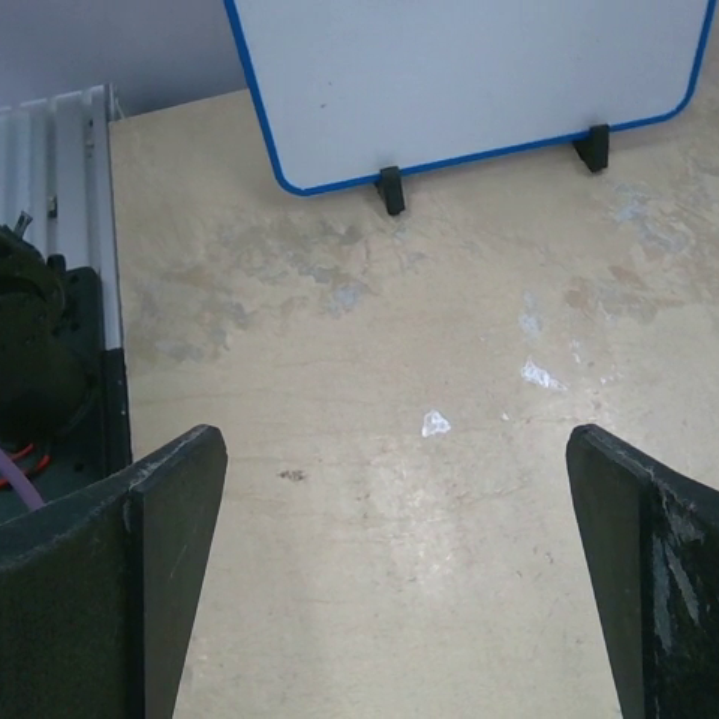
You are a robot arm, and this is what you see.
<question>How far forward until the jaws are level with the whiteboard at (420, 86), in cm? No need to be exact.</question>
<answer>34 cm</answer>
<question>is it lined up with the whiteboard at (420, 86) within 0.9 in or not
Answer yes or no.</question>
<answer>no</answer>
